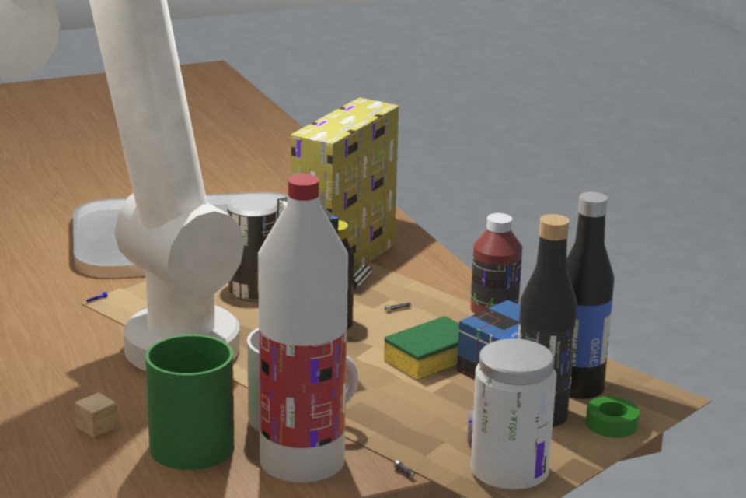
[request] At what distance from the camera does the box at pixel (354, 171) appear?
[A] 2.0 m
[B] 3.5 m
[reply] [A] 2.0 m
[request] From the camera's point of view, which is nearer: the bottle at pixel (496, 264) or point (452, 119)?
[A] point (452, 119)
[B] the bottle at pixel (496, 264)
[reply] [B] the bottle at pixel (496, 264)
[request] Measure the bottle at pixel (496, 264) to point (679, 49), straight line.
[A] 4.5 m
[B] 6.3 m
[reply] [A] 4.5 m
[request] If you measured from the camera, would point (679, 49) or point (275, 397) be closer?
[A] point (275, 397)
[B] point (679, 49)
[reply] [A] point (275, 397)
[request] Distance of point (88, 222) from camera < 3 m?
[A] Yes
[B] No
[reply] [A] Yes
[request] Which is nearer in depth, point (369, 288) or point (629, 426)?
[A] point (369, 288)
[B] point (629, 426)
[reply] [B] point (629, 426)
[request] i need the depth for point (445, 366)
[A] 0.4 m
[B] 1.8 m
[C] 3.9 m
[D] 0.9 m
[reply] [B] 1.8 m
